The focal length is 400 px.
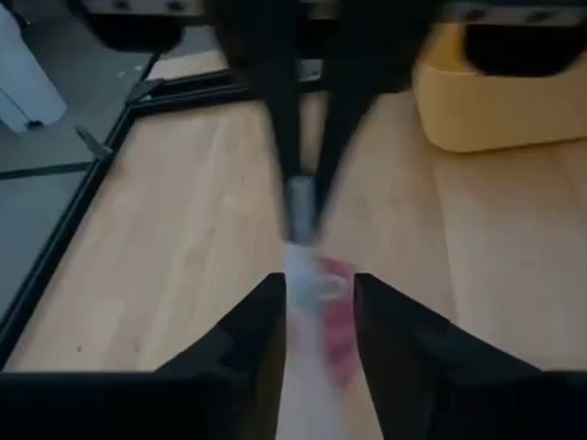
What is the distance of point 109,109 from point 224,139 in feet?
6.645

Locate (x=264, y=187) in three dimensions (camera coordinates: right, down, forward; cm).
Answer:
(-3.8, -4.2, 51.4)

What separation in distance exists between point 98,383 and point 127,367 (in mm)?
417

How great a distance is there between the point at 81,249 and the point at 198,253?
0.176 m

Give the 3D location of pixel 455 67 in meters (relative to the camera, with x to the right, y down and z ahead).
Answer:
(0.215, -0.202, 0.530)

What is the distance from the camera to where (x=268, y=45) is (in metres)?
0.124

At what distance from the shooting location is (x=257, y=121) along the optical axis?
0.605 metres

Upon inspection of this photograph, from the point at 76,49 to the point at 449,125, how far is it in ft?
10.852

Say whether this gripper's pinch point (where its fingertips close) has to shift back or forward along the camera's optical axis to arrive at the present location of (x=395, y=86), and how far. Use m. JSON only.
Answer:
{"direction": "forward", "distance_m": 0.023}

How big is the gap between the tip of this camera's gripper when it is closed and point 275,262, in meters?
0.331

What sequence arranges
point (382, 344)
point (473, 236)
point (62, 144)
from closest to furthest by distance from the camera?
point (382, 344), point (473, 236), point (62, 144)

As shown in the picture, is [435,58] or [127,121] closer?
[435,58]

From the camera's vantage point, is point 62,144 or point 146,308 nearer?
point 146,308

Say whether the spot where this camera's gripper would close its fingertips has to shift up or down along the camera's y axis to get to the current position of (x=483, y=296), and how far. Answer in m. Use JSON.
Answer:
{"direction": "down", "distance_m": 0.050}

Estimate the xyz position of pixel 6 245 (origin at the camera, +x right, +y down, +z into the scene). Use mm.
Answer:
(-1292, 113, 1732)

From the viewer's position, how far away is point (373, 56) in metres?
0.121

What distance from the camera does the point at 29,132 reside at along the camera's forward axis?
7.627 feet

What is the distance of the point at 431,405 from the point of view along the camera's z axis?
6.3cm

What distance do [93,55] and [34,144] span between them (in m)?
0.960

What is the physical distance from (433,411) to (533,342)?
1.090 ft

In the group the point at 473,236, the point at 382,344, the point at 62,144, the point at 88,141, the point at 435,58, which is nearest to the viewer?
the point at 382,344

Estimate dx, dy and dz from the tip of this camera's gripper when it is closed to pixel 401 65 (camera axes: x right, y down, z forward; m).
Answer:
(0.027, -0.069, 0.017)

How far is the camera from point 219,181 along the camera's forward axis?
540mm

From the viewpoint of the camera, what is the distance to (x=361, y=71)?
122 mm

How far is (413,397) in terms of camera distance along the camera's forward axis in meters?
0.068

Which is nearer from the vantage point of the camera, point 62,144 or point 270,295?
point 270,295

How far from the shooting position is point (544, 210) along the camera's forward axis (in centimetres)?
40.5
